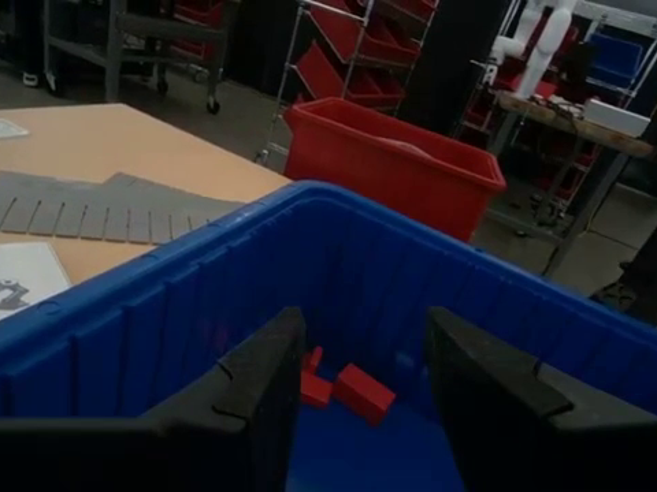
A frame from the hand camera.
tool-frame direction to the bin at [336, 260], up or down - down
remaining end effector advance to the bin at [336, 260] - 33.0 cm
